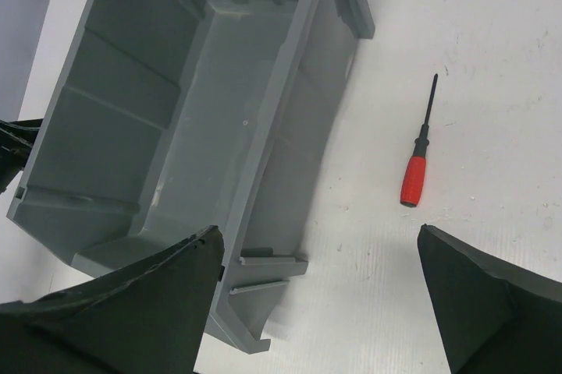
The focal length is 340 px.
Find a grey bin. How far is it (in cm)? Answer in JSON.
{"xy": [179, 146], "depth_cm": 51.4}
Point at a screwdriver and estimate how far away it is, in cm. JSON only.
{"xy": [414, 174], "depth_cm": 38.0}
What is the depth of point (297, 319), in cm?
41.2
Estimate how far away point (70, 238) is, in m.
0.418
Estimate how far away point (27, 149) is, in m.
0.444
